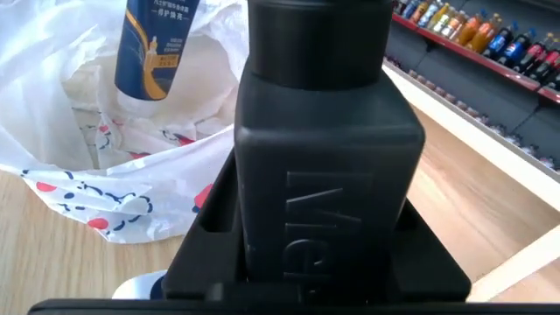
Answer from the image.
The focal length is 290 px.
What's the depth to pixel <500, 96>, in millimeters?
1598mm.

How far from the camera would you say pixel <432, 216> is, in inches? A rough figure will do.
16in.

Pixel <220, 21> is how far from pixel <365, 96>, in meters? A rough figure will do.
0.34m.

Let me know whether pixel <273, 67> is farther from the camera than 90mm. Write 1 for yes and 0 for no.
0

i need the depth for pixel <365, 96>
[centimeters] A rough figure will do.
6cm.

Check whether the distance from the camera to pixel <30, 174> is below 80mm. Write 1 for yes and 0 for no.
0

